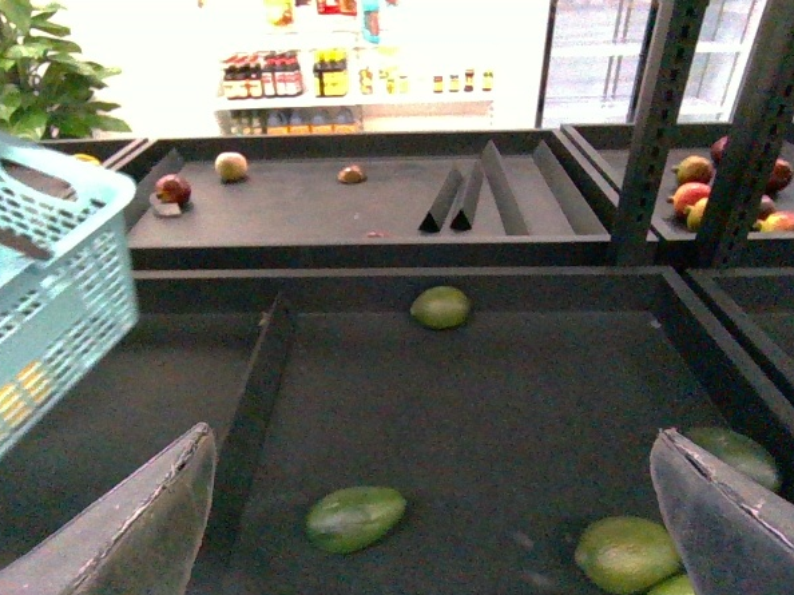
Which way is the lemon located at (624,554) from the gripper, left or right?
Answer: right
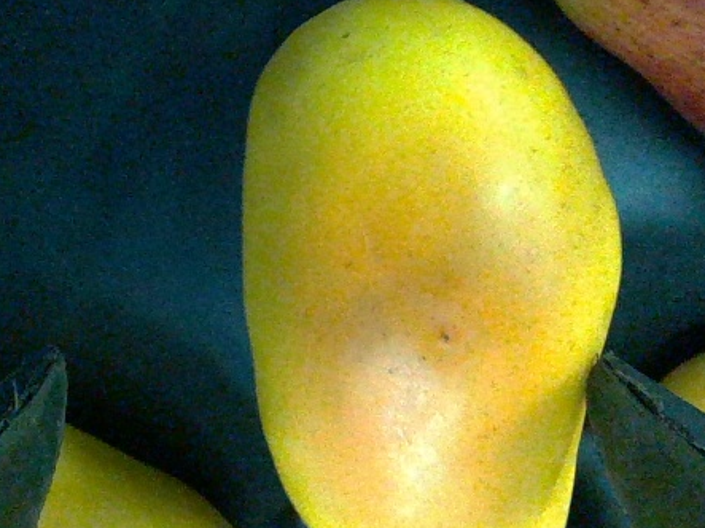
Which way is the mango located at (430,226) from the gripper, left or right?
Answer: right
